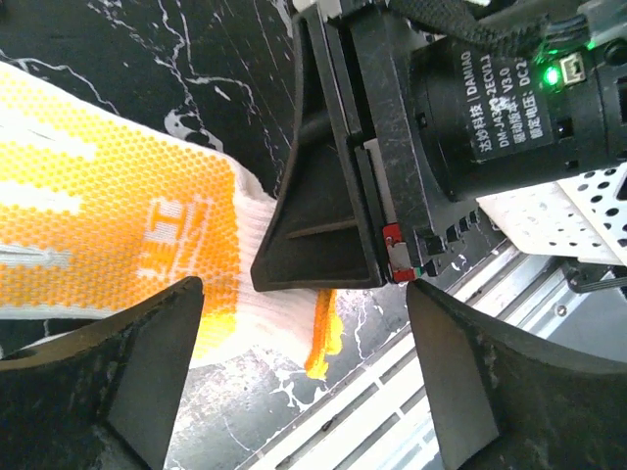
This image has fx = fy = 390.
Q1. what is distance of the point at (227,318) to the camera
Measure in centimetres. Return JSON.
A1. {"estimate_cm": 21.0}

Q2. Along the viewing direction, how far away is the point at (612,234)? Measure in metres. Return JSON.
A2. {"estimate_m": 0.237}

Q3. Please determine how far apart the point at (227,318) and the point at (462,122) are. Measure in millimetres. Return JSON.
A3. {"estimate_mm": 154}

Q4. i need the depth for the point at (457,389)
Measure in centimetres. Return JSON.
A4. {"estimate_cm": 10.1}

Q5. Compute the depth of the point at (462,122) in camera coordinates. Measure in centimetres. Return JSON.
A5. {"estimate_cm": 11.1}

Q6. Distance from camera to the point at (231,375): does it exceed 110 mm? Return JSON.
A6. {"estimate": true}

